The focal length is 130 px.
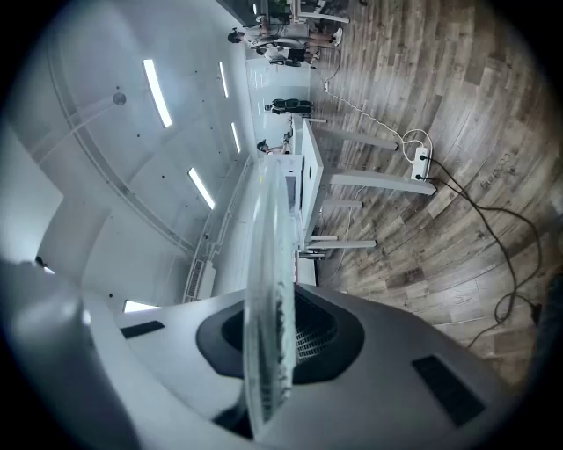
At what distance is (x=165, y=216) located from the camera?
2458 millimetres

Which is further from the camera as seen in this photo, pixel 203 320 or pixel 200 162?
pixel 200 162

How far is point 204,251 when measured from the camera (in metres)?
3.27

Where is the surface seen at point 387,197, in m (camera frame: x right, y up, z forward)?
(0.867, 0.200, 0.940)

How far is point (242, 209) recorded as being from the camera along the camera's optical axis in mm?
4587

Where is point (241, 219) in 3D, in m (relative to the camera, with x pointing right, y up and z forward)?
(-1.440, 0.062, 4.376)

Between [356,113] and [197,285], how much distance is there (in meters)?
4.29

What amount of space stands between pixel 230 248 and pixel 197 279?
1.34 meters

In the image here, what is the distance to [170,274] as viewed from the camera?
2326 mm

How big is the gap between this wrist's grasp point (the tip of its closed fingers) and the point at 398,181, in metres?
0.70

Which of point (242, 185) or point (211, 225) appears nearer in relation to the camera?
point (211, 225)

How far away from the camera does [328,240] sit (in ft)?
6.83

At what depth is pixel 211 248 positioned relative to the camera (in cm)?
337.8

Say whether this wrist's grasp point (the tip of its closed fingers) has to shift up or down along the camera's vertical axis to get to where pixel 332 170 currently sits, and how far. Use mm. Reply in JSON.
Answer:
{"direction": "up", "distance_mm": 252}

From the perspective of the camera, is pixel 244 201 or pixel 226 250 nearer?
pixel 226 250

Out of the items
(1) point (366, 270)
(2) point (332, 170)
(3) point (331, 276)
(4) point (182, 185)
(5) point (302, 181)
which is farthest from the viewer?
(4) point (182, 185)

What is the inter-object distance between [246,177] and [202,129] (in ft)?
8.27

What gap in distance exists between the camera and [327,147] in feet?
7.74

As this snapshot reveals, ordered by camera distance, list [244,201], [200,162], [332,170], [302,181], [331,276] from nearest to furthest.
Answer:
[332,170], [302,181], [331,276], [200,162], [244,201]

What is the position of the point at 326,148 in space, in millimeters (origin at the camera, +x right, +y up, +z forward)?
(865, 1477, 2416)

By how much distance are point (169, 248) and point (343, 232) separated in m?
3.47

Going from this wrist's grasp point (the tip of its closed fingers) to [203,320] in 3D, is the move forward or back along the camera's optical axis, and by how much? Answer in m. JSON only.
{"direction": "back", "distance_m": 0.053}

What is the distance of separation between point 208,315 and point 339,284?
2280mm

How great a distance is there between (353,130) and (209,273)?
414.5cm

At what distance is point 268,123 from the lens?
4392mm

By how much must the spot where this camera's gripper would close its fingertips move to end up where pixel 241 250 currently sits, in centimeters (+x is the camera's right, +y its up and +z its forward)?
(-125.5, -83.6, 368.4)

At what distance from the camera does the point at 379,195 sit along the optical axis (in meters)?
1.04
